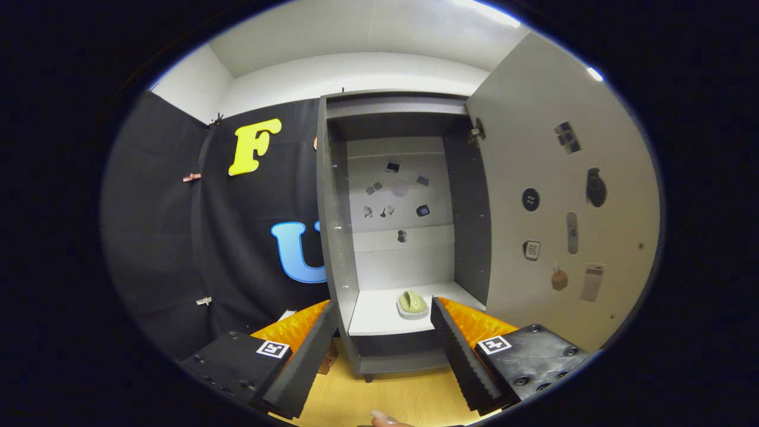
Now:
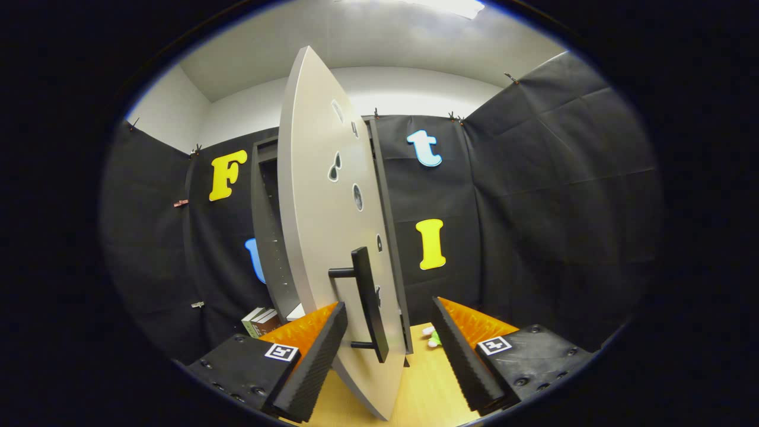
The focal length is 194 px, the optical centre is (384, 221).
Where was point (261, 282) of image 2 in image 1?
[289, 277]
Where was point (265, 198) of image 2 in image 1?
[330, 167]
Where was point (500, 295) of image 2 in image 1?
hidden
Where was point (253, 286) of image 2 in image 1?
[277, 280]
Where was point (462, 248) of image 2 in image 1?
hidden
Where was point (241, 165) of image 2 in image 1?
[273, 135]
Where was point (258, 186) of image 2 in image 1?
[325, 150]
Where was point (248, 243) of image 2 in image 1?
[276, 228]
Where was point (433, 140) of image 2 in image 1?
hidden
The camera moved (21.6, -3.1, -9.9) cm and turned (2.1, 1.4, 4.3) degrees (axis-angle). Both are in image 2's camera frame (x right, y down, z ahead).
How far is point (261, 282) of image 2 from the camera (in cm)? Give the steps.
In image 1: (289, 277)
Lens distortion: too large to triangulate
Depth ≈ 74.7 cm
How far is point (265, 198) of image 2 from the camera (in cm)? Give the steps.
In image 1: (330, 167)
Lens distortion: too large to triangulate
Depth ≈ 49.5 cm
